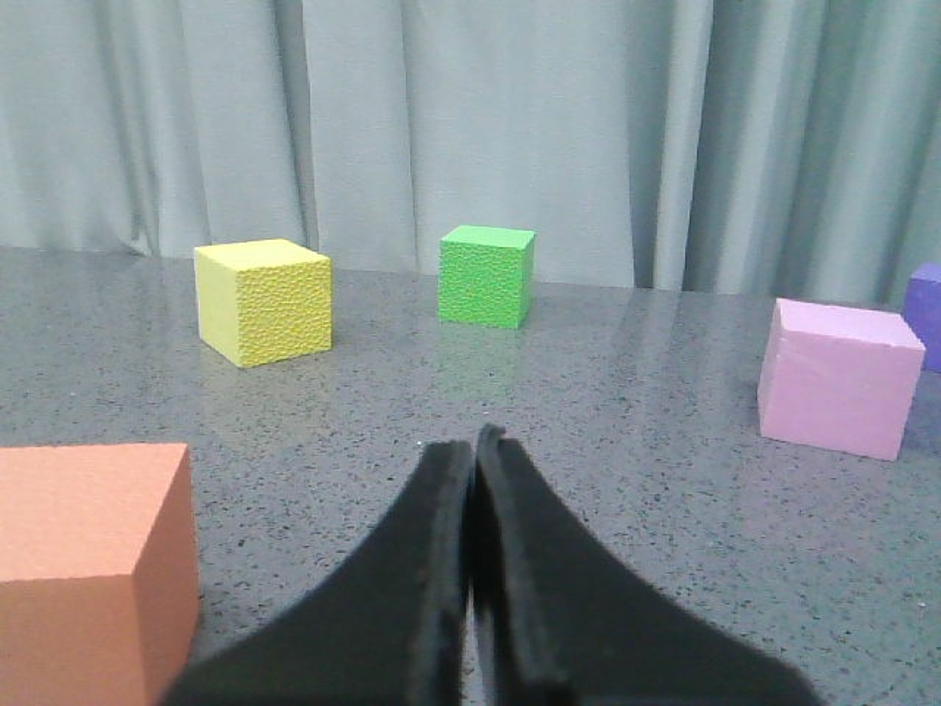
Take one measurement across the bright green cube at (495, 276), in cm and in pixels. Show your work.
Physical size ≈ 6.4 cm
Edges: (440, 273), (530, 279)
Size in the image = √((530 - 440)² + (279 - 273)²) = 90 px
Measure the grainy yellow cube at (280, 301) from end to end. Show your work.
Physical size ≈ 8.2 cm
Edges: (199, 307), (331, 298)
Size in the image = √((331 - 199)² + (307 - 298)²) = 132 px
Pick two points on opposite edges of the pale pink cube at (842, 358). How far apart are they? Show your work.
Physical size ≈ 7.4 cm
Edges: (827, 447), (852, 309)
Size in the image = √((852 - 827)² + (447 - 309)²) = 140 px
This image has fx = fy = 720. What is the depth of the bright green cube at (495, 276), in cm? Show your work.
Depth = focal length × physical size / size in the image = 720 × 6.4 / 90 = 51.2 cm
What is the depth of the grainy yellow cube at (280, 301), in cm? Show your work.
Depth = focal length × physical size / size in the image = 720 × 8.2 / 132 = 44.7 cm
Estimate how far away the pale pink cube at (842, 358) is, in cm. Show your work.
Depth = focal length × physical size / size in the image = 720 × 7.4 / 140 = 38.1 cm
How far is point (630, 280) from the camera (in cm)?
65.0
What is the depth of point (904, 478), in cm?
33.9
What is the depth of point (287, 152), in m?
0.628
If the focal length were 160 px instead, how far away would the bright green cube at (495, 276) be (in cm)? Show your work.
Depth = focal length × physical size / size in the image = 160 × 6.4 / 90 = 11.4 cm
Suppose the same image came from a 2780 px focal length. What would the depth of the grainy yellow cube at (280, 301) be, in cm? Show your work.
Depth = focal length × physical size / size in the image = 2780 × 8.2 / 132 = 172.7 cm
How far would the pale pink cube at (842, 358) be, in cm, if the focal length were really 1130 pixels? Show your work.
Depth = focal length × physical size / size in the image = 1130 × 7.4 / 140 = 59.7 cm
